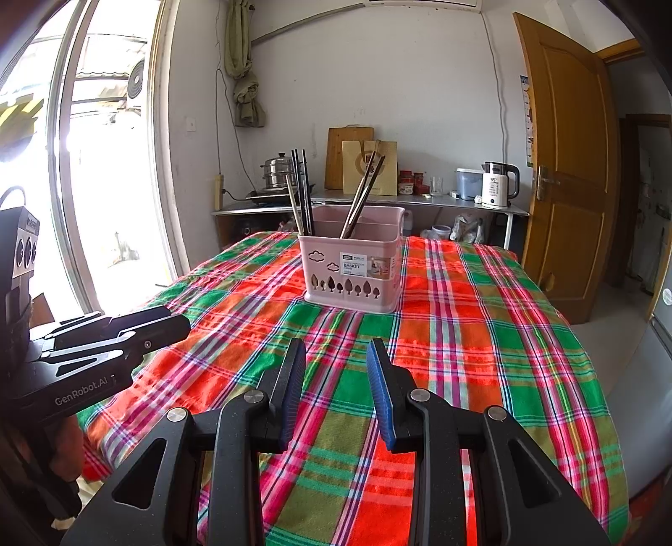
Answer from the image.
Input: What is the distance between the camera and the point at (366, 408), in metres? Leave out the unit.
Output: 0.228
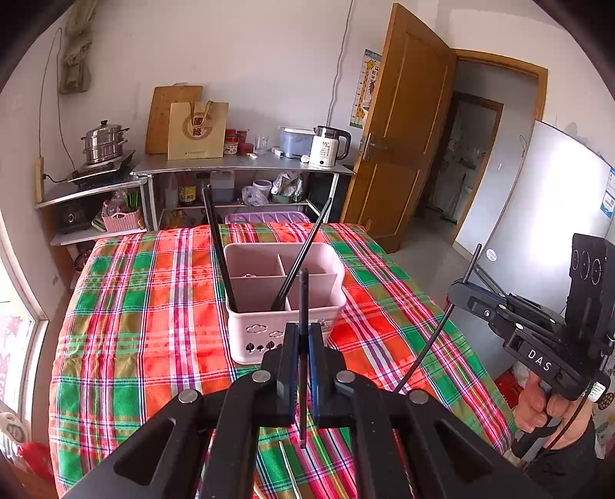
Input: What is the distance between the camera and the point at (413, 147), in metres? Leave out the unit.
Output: 1.392
